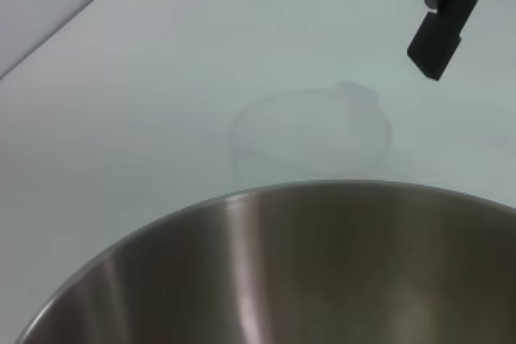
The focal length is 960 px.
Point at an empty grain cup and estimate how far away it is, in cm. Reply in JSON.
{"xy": [311, 141], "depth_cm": 54.9}
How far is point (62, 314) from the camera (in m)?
0.319
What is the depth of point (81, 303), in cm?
32.7
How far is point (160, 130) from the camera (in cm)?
56.5
